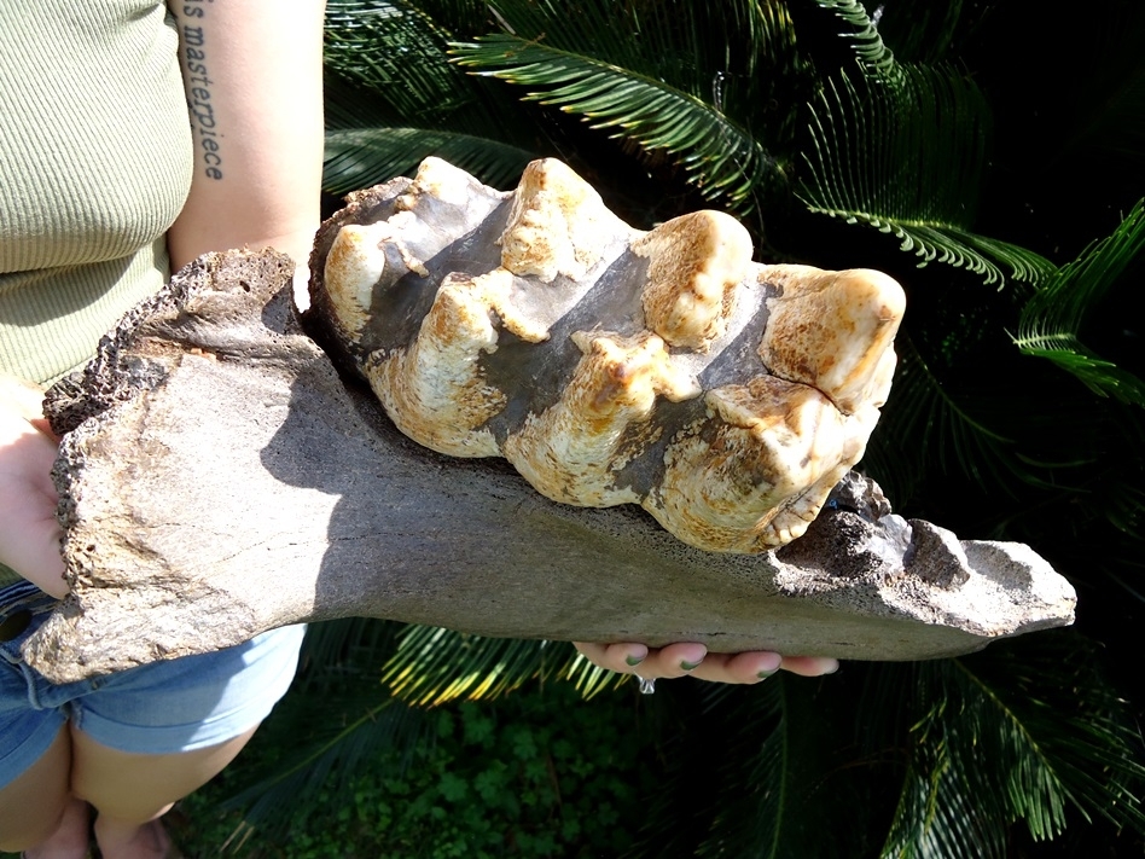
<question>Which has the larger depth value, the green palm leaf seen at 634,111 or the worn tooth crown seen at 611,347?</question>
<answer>The green palm leaf.</answer>
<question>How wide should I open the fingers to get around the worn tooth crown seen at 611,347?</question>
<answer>Approximately 9.7 cm.</answer>
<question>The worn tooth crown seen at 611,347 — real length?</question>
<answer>Approximately 19.3 cm.</answer>
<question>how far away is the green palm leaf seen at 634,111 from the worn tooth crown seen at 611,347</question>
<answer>Approximately 42.2 cm.</answer>
